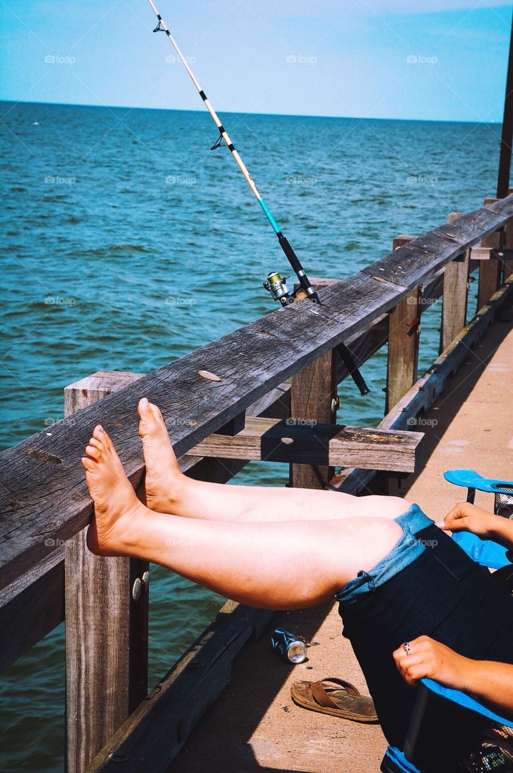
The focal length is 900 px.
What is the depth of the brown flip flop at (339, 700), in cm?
247.9
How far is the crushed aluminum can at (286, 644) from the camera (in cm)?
271.1
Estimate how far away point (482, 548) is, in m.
2.195
